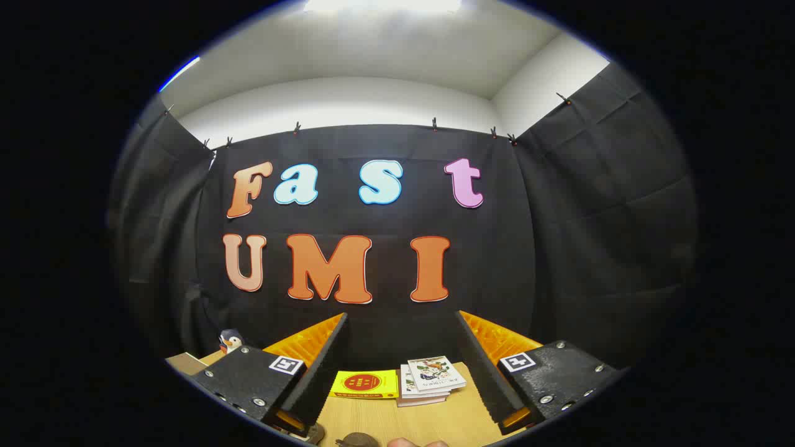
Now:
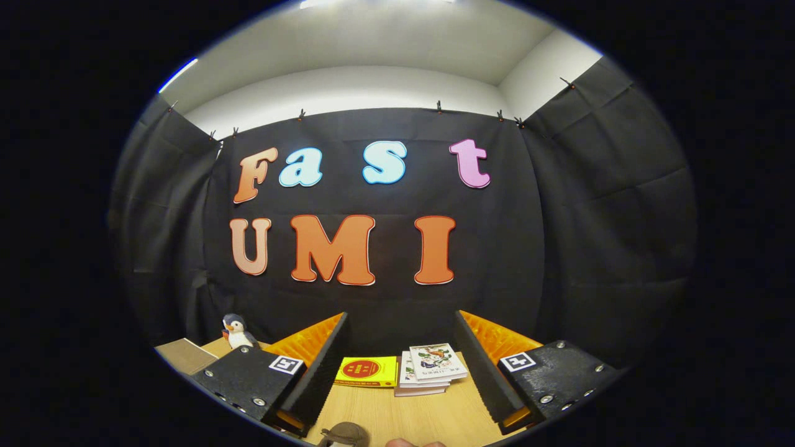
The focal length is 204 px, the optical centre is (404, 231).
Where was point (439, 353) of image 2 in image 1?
[437, 365]
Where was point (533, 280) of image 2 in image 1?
[525, 295]
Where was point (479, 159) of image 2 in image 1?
[473, 178]
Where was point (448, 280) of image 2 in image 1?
[443, 297]
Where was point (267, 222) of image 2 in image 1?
[262, 240]
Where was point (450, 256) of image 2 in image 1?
[445, 274]
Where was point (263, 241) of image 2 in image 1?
[258, 259]
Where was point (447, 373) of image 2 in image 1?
[446, 383]
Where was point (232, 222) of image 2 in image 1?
[225, 237]
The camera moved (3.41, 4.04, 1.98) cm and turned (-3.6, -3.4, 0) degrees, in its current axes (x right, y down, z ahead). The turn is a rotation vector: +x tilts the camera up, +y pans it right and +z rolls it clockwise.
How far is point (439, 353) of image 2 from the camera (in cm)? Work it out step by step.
In image 1: (437, 365)
Lens distortion: too large to triangulate
Depth by eye ≈ 56.3 cm
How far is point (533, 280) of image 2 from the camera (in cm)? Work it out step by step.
In image 1: (525, 295)
Lens distortion: too large to triangulate
Depth by eye ≈ 81.5 cm
